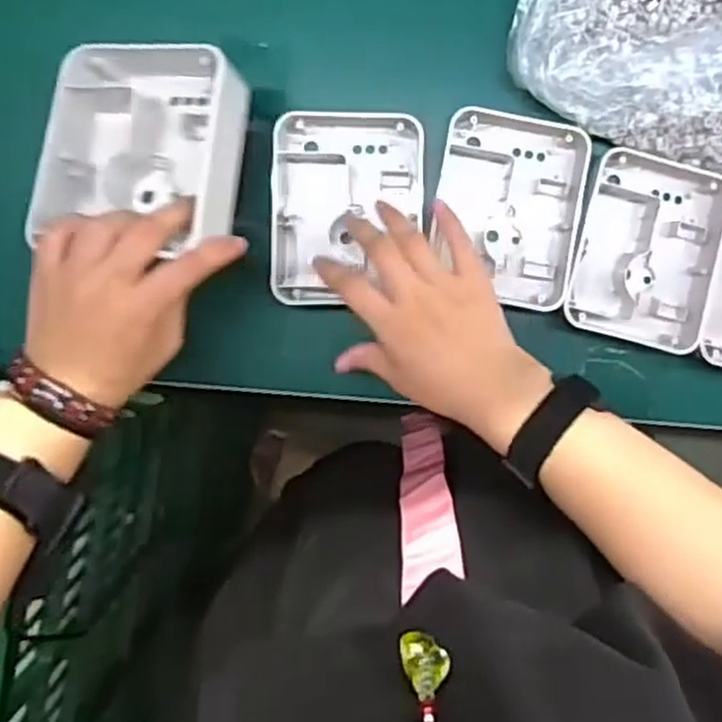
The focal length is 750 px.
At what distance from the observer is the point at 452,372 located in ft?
1.414

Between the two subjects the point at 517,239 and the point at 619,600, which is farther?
the point at 517,239

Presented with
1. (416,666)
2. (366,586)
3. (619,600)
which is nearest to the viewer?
(416,666)

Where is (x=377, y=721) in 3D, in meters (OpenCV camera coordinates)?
(0.009, 0.113, 0.270)

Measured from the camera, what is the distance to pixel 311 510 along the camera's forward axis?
528 mm

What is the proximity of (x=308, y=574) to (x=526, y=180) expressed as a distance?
0.289m

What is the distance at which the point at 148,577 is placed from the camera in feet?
2.759

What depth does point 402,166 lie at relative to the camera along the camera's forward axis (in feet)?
1.679

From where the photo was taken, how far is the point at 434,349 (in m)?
0.436

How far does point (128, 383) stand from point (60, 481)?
0.183 feet

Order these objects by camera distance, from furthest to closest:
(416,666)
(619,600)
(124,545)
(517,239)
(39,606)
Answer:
(124,545), (39,606), (517,239), (619,600), (416,666)

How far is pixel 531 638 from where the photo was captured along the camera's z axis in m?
0.289

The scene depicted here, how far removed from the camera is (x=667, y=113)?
462mm

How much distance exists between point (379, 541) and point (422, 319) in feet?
0.416

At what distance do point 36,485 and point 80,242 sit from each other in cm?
12.0

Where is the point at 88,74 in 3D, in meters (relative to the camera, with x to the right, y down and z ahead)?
(-0.159, -0.172, 0.453)

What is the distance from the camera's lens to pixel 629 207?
50.7 centimetres

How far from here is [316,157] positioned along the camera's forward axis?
503 mm

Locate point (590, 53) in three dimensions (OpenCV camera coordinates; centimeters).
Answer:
(15.0, -20.2, 44.9)

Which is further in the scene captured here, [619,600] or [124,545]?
[124,545]

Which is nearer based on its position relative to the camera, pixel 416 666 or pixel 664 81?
pixel 416 666

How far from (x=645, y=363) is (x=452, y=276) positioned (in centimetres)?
19.0

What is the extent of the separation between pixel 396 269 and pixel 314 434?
2.666ft
